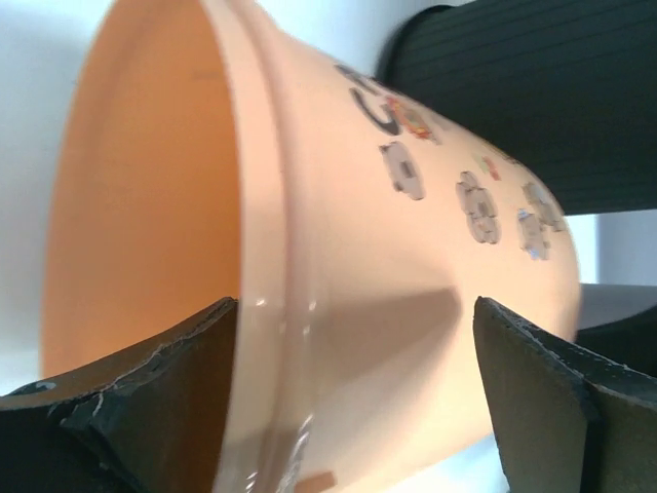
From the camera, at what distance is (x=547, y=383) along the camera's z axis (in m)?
0.086

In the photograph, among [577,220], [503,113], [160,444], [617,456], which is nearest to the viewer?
[617,456]

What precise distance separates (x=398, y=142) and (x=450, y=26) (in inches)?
11.84

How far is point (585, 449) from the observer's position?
0.070m

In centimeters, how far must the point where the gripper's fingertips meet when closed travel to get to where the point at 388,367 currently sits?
2.6

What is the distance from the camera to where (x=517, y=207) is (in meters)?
0.190

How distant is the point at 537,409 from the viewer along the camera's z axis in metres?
0.091

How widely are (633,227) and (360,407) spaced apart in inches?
32.15

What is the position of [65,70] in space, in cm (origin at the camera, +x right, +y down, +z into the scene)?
(-15.8, -10.6, 28.2)

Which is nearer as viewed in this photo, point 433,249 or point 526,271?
point 433,249

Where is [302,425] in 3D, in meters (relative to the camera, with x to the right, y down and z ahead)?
(-0.006, 0.043, 0.105)

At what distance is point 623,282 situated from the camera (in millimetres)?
763

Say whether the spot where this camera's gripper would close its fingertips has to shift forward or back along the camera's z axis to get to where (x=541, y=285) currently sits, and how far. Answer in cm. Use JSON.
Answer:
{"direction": "forward", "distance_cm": 4.6}

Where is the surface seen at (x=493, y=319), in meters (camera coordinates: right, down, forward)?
(0.047, 0.022, 0.124)

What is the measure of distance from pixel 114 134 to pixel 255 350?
15.3cm

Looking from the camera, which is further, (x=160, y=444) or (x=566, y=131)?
(x=566, y=131)

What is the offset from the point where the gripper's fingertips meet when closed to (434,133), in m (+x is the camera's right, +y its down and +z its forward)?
(0.030, -0.068, 0.020)

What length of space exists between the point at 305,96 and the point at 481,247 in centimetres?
8.6

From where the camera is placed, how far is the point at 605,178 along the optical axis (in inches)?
12.12

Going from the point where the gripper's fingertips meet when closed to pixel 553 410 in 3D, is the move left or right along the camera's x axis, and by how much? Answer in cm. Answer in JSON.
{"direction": "right", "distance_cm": 3.4}

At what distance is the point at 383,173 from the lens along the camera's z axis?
5.17 inches

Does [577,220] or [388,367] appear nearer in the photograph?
[388,367]

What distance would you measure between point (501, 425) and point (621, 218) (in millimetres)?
803

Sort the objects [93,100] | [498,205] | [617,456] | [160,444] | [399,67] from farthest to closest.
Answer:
[399,67]
[93,100]
[498,205]
[160,444]
[617,456]

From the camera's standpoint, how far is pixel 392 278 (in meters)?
0.124

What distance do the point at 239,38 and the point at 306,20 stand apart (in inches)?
11.71

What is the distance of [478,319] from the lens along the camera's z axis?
0.460 ft
